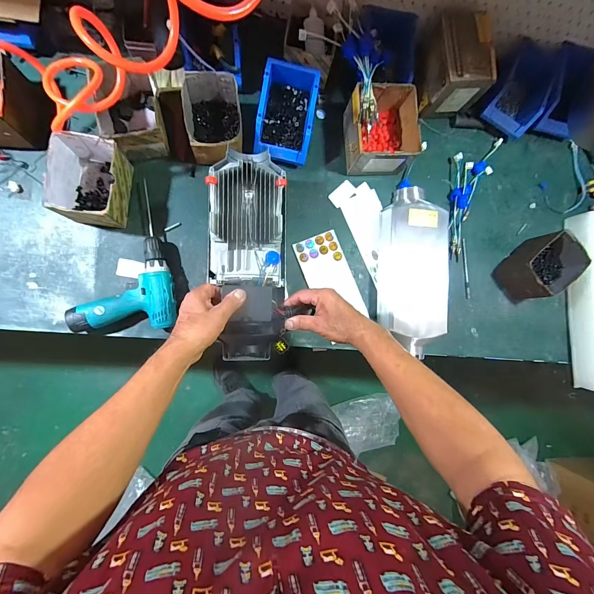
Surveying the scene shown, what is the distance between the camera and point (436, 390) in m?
0.39

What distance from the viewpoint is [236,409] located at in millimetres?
986

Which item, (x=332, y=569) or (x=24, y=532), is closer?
(x=332, y=569)

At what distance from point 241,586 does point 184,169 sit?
0.71 metres

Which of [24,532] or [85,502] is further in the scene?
[85,502]

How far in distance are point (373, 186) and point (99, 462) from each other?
2.342 feet

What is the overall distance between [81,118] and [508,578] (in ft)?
3.07

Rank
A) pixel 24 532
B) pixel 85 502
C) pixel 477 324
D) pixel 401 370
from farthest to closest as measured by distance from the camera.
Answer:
pixel 477 324 → pixel 401 370 → pixel 85 502 → pixel 24 532

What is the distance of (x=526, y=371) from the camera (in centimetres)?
176.3

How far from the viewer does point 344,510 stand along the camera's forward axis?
9.38 inches

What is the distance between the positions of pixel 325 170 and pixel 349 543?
69.8 centimetres

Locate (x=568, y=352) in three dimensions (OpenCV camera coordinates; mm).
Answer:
(689, 142, 785)

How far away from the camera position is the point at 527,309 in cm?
77.9

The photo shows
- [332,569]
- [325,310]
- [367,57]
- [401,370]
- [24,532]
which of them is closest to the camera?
[332,569]

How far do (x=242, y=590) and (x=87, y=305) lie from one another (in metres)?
0.59

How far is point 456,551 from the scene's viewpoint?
22.3 cm

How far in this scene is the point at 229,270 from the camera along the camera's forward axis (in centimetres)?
50.9

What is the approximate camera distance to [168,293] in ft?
2.05

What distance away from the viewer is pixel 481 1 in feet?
2.12

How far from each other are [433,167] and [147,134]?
2.101 feet

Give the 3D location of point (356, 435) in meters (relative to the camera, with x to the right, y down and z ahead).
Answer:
(0.258, 0.599, 1.327)

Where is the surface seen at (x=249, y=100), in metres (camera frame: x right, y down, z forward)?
(-0.107, -0.445, 0.710)
